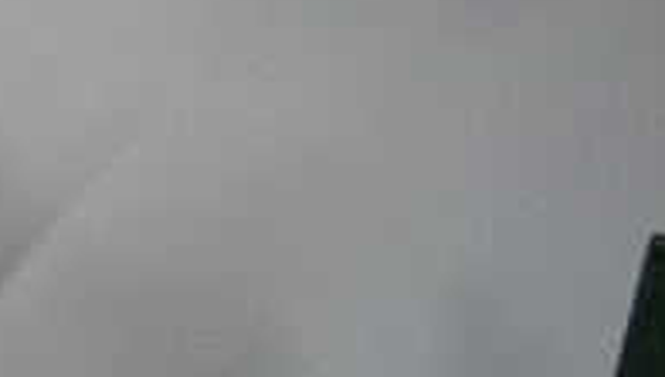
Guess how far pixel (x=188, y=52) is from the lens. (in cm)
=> About 20.4 cm.
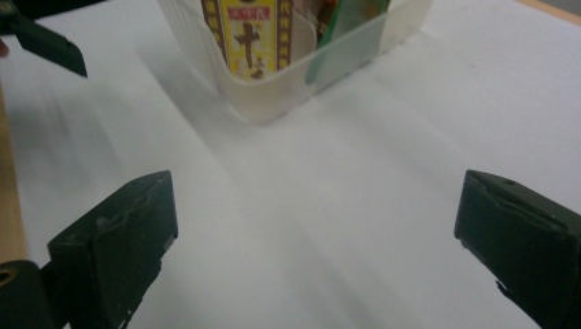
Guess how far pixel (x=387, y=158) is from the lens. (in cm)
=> About 21.9 cm.
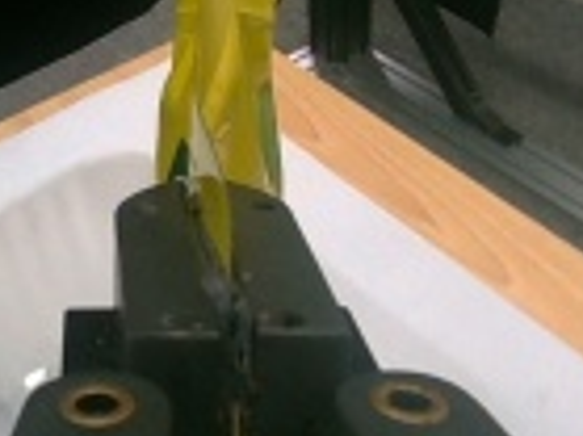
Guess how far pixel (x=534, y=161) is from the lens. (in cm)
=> About 146.9 cm.
